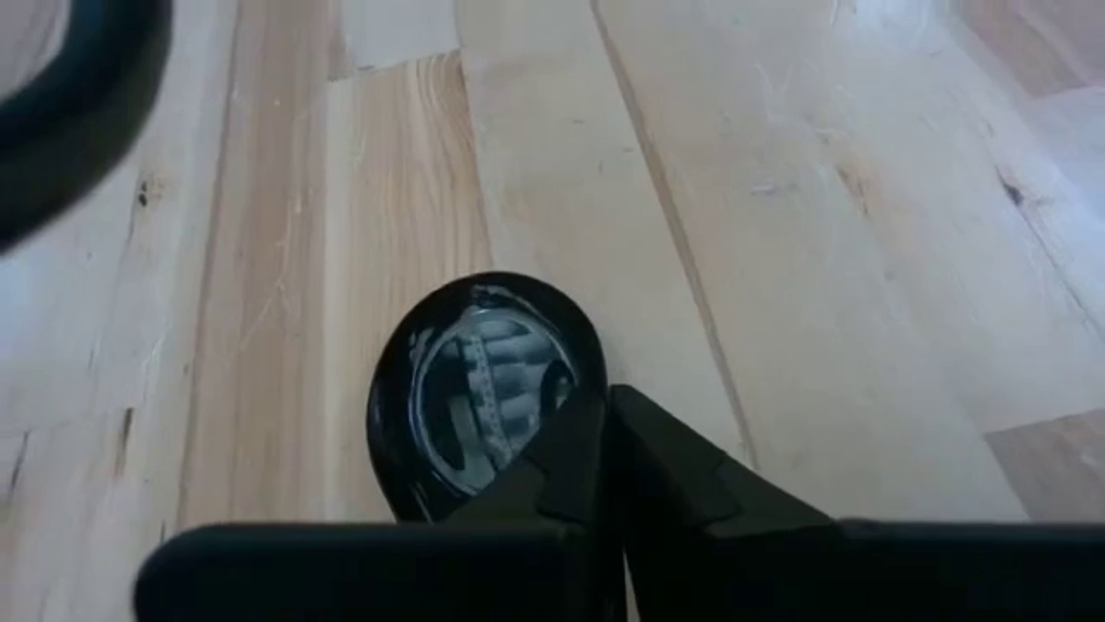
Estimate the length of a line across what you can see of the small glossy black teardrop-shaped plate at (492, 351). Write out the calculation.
Actual size ~ 5.3 cm
Edges: (371, 460), (570, 299)
Size in pixels = sqrt((570 - 371)**2 + (460 - 299)**2) = 256 px
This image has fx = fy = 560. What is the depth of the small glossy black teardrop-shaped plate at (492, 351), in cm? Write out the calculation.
Distance from the camera = focal length * actual size / size in pixels = 560 * 5.3 / 256 = 11.6 cm
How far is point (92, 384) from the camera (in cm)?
14.1
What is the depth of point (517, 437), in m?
0.11
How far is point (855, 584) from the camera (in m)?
0.04
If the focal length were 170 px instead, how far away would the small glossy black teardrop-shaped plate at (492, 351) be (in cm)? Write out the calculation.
Distance from the camera = focal length * actual size / size in pixels = 170 * 5.3 / 256 = 3.5 cm
